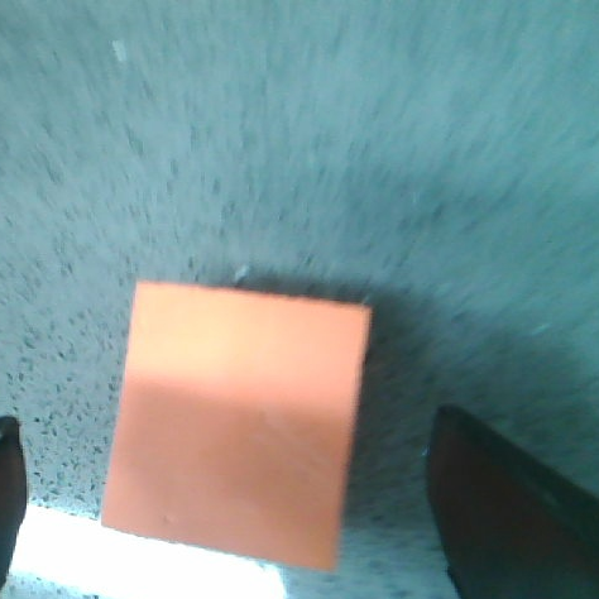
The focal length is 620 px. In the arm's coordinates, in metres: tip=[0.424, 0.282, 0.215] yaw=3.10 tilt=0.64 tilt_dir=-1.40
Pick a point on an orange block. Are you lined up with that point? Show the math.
Orange block: at (233, 441)
Where the gripper would land if it went straight down: (263, 458)
Offset right in the picture ≈ -0.007 m
Offset up in the picture ≈ 0.004 m
Picture right, in the arm's axes = (cos(yaw), sin(yaw)) = (cos(3.10), sin(3.10)) = (-0.999, 0.042)
Picture up, in the arm's axes = (-sin(yaw), cos(yaw)) = (-0.042, -0.999)
Move = offset right · picture right + offset up · picture up = -0.007 · (-0.999, 0.042) + 0.004 · (-0.042, -0.999) = (0.007, -0.004) m
Target = tip + move = (0.424, 0.282) + (0.007, -0.004) = (0.431, 0.278) m
Length of the move = √(0.007² + (-0.004)²) = 0.008 m
Lined up (within 0.02 m)? 0.008 < 0.02, so yes
